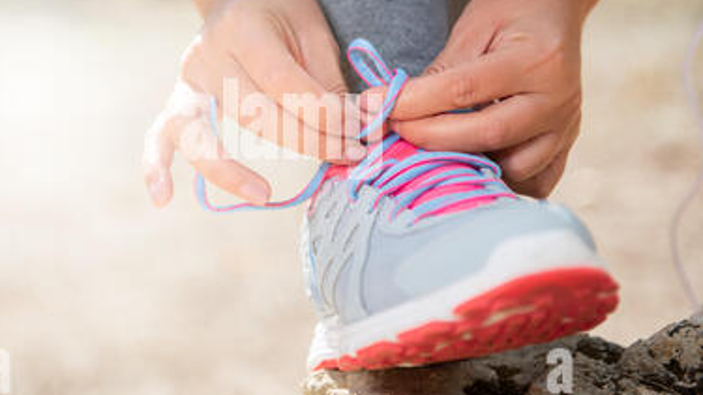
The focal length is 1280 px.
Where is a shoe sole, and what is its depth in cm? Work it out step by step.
Location: (493, 322)
Endpoints: (314, 367), (617, 289)
Apparent span = √((617 − 314)² + (367 − 289)²) = 313 px
Real span ≈ 17.8 cm
Depth = focal length × real span ÷ apparent span = 1280 × 17.8 ÷ 313 = 72.8 cm
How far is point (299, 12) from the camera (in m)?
0.87
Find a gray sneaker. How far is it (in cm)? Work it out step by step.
Location: (441, 263)
Endpoints: (302, 251), (613, 281)
Apparent span = √((613 − 302)² + (281 − 251)²) = 312 px
Real span ≈ 18.6 cm
Depth = focal length × real span ÷ apparent span = 1280 × 18.6 ÷ 312 = 76.3 cm
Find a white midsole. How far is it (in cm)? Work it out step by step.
Location: (454, 294)
Endpoints: (308, 354), (582, 242)
Apparent span = √((582 − 308)² + (354 − 242)²) = 296 px
Real span ≈ 16.7 cm
Depth = focal length × real span ÷ apparent span = 1280 × 16.7 ÷ 296 = 72.2 cm
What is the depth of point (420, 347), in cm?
74.7
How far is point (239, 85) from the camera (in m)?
0.86
